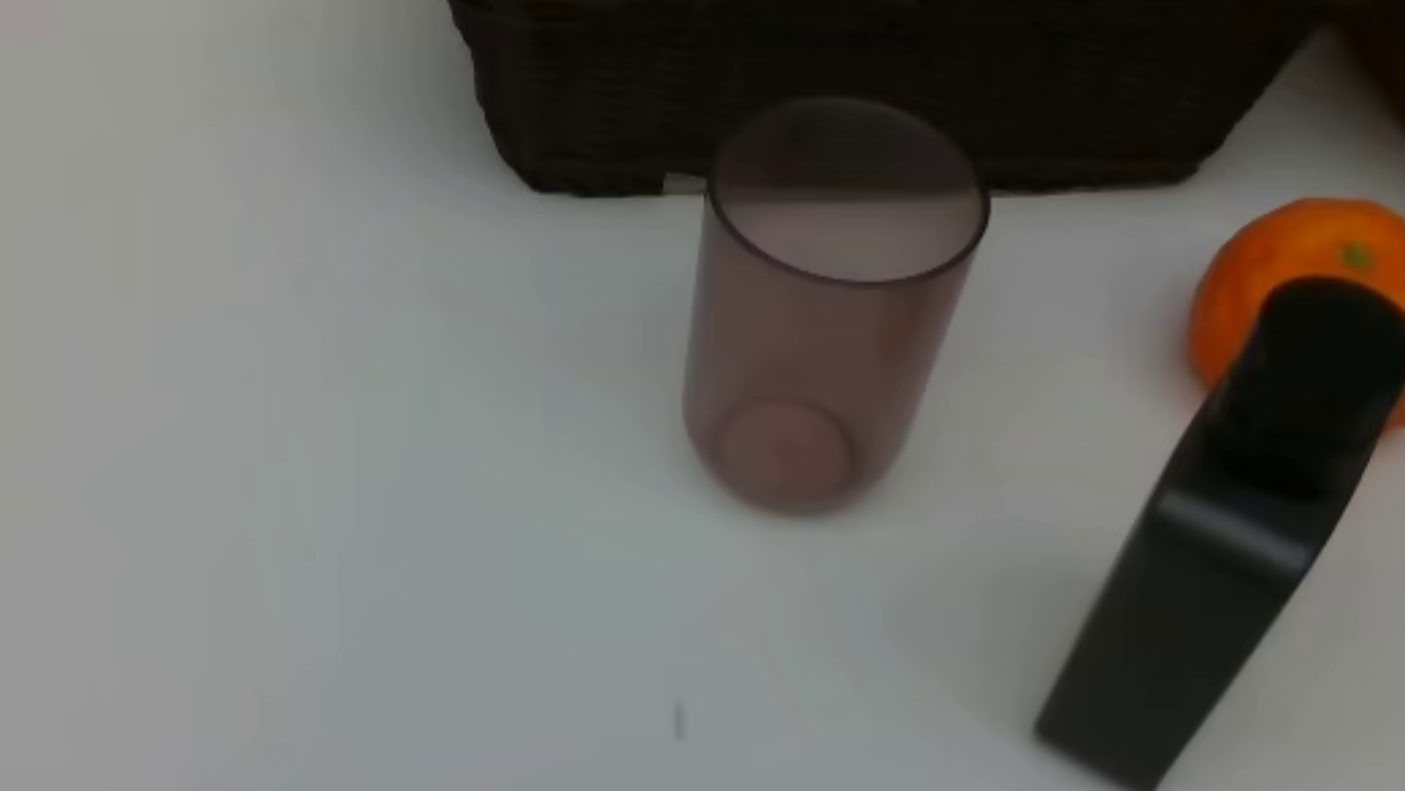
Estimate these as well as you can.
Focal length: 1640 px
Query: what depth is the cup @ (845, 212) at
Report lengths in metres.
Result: 0.408 m.
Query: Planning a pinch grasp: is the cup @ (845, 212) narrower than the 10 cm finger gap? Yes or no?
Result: Yes.
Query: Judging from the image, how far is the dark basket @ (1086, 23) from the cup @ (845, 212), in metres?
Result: 0.112 m.
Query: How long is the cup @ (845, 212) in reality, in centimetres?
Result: 11.0 cm.
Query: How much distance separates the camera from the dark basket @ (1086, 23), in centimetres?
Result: 46.2 cm.
